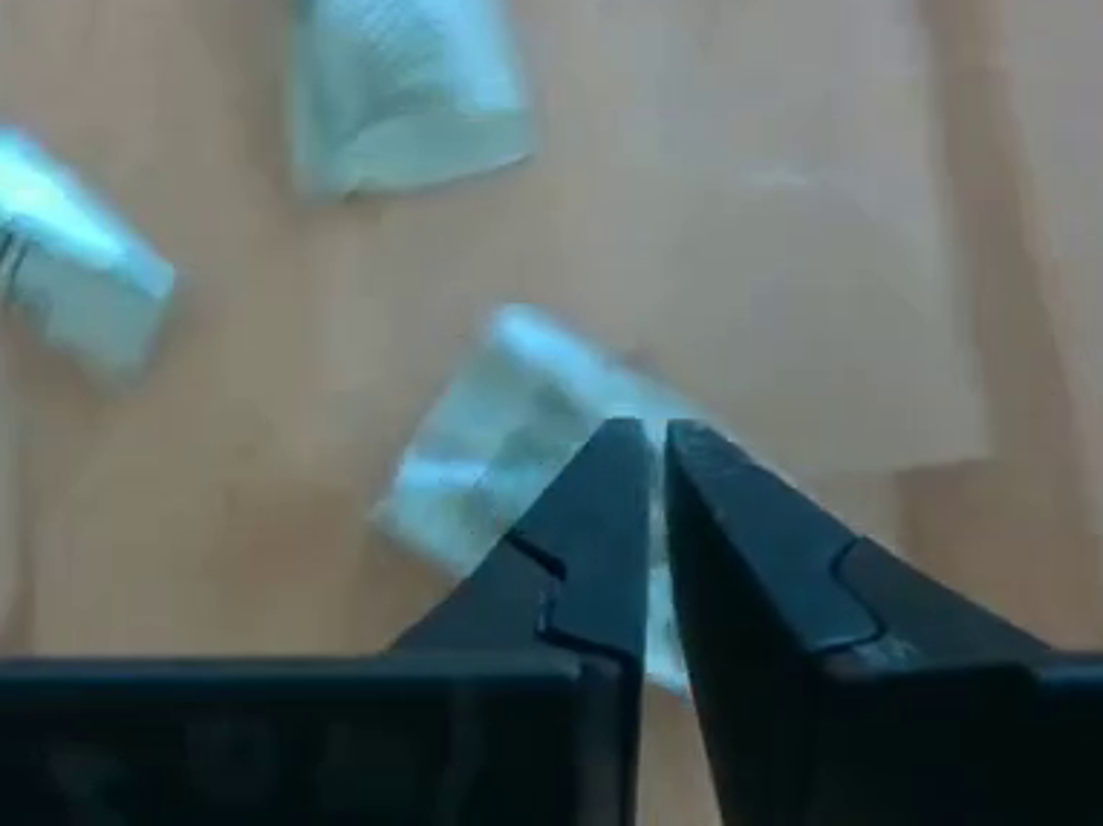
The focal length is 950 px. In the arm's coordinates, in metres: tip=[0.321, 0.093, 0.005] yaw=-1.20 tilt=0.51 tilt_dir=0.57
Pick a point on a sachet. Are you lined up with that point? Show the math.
Sachet: at (489, 469)
Where the gripper would land: (676, 468)
Error right in the image ≈ -0.023 m
Error up in the image ≈ 0.001 m
Image right, in the arm's axes = (cos(yaw), sin(yaw)) = (cos(-1.20), sin(-1.20)) = (0.362, -0.932)
Image up, in the arm's axes = (-sin(yaw), cos(yaw)) = (0.932, 0.362)
Move = error right * image right + error up * image up = -0.023 * (0.362, -0.932) + 0.001 * (0.932, 0.362) = (-0.007, 0.022) m
Target = tip + move = (0.321, 0.093) + (-0.007, 0.022) = (0.314, 0.115) m
Length of the move = sqrt((-0.007)^2 + 0.022^2) = 0.023 m
Lined up (within 0.02 m)? 0.023 >= 0.02, so no
